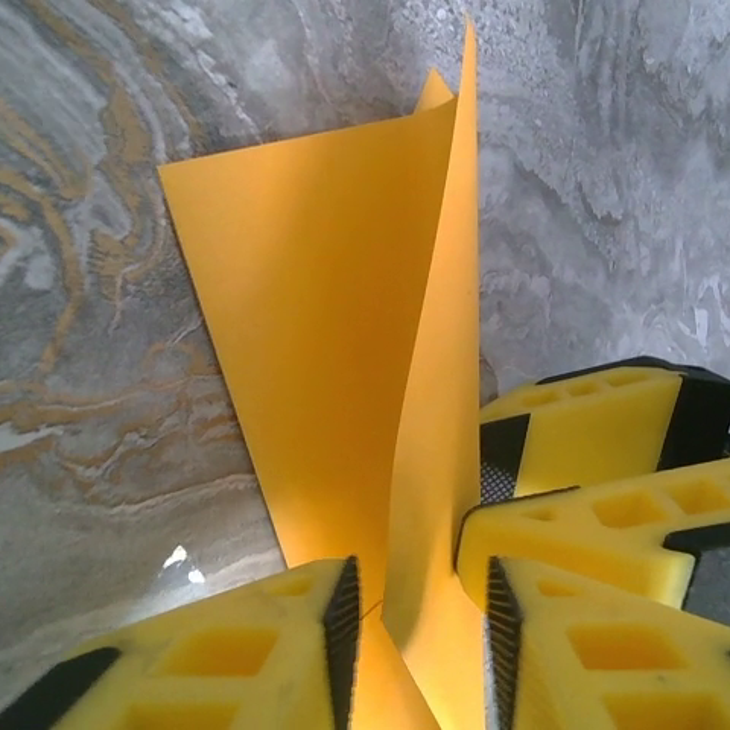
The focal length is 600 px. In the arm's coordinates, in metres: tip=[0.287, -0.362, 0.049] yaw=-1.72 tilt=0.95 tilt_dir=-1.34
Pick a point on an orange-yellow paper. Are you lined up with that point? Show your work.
Orange-yellow paper: pixel (332, 242)
Going straight down, the gripper lands at: (287, 537)
Offset right in the image ≈ 0.011 m
Offset up in the image ≈ 0.055 m
Image right, in the arm's axes = (cos(yaw), sin(yaw)) = (cos(-1.72), sin(-1.72)) = (-0.149, -0.989)
Image up, in the arm's axes = (-sin(yaw), cos(yaw)) = (0.989, -0.149)
Move = offset right · image right + offset up · image up = 0.011 · (-0.149, -0.989) + 0.055 · (0.989, -0.149) = (0.053, -0.019) m
Goal = tip + move = (0.287, -0.362) + (0.053, -0.019) = (0.340, -0.381) m
Length of the move = √(0.053² + (-0.019)²) = 0.056 m
Lined up (within 0.02 m)? 0.056 ≥ 0.02, so no
